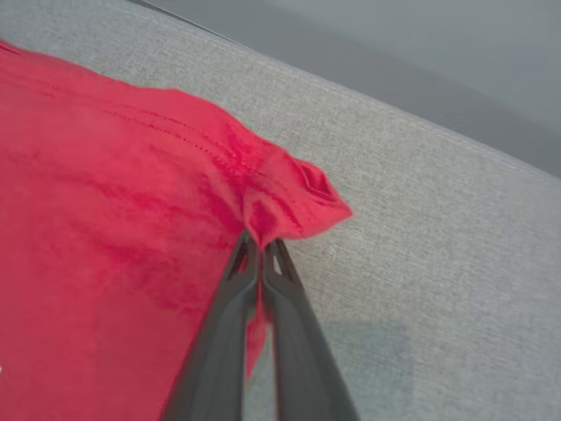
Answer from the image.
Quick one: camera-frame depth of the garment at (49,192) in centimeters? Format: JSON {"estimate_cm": 12.7}
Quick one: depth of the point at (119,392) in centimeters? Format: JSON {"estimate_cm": 11.8}
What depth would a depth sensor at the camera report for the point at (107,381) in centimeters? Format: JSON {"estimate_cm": 11.8}
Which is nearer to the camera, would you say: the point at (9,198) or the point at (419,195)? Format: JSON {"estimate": "point at (9,198)"}
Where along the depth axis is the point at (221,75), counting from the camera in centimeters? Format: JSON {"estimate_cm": 16.0}
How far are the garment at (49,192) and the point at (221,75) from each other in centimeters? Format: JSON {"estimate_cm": 10.9}
